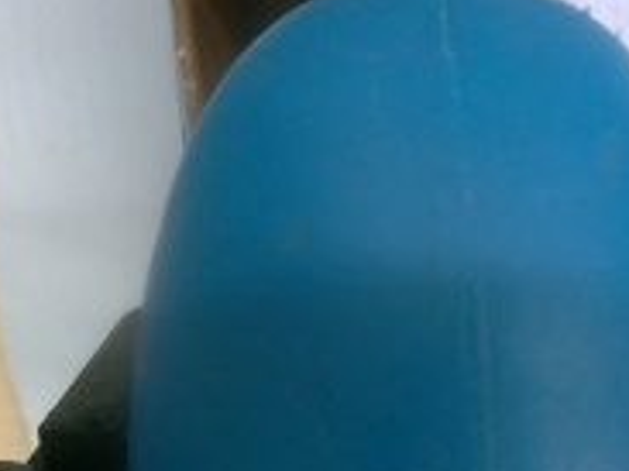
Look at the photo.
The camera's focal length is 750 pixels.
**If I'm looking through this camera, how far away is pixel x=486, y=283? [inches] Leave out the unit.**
2.6

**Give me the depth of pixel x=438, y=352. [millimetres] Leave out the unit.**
64

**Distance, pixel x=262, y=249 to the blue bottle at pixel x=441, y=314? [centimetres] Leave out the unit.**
1.8

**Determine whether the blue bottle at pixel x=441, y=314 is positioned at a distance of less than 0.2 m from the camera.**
yes

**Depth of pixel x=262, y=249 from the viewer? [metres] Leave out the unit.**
0.070

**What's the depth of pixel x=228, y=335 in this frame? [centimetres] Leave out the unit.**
6.9

